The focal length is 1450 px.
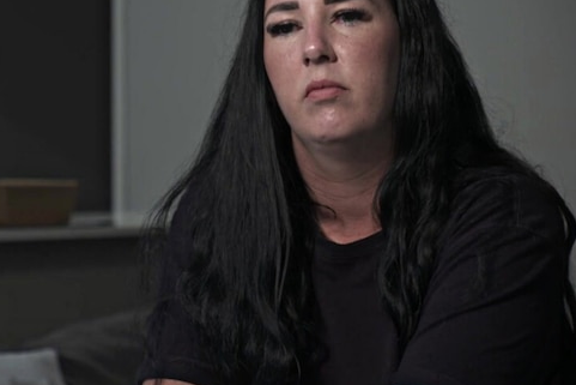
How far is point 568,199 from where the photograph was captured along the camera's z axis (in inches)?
212

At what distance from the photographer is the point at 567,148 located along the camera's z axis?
18.1ft

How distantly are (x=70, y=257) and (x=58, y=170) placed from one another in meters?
3.85

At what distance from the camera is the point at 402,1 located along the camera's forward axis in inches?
64.4

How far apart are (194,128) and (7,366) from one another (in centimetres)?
440

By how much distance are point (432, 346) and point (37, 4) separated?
6308 mm

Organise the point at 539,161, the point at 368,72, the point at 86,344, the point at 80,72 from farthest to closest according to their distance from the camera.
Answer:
1. the point at 80,72
2. the point at 539,161
3. the point at 86,344
4. the point at 368,72

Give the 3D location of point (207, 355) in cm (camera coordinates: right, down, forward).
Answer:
(-9, 18, 158)

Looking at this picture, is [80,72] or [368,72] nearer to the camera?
[368,72]

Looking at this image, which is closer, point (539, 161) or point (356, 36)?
point (356, 36)

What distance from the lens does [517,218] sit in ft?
5.22

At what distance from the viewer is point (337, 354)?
1586 mm

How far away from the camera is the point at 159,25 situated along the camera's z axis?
276 inches

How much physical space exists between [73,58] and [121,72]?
486 mm

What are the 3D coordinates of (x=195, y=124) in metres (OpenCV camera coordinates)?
(-0.43, -0.32, 6.83)

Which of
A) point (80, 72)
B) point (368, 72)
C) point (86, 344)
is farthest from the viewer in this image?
point (80, 72)

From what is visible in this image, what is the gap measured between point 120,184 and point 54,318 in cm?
339

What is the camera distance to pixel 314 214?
165 centimetres

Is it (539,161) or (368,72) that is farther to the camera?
(539,161)

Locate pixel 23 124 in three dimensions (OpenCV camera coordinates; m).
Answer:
(-1.39, -0.36, 7.60)

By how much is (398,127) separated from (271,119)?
0.48ft

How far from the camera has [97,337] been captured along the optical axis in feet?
8.97

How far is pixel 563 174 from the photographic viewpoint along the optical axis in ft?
18.1
